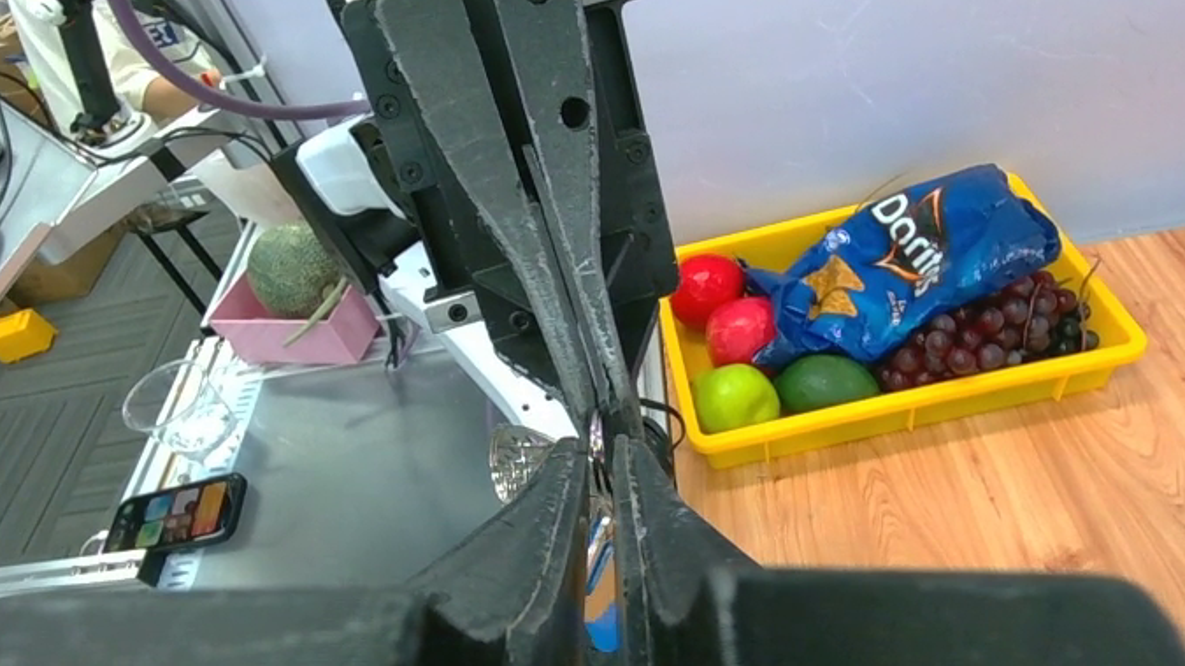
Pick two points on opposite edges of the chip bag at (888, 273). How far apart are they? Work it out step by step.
True span ≈ 23.5 cm
Endpoints: (778, 333), (1032, 196)
Apparent span = sqrt((1032 - 778)^2 + (333 - 196)^2) = 289 px
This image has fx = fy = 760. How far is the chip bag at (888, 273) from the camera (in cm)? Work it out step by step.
Distance from the camera = focal length * true span / apparent span = 760 * 23.5 / 289 = 61.8 cm
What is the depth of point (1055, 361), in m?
0.588
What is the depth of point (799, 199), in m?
0.771
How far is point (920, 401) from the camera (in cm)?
60.3
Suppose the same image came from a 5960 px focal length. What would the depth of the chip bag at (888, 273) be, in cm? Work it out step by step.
Distance from the camera = focal length * true span / apparent span = 5960 * 23.5 / 289 = 484.6 cm
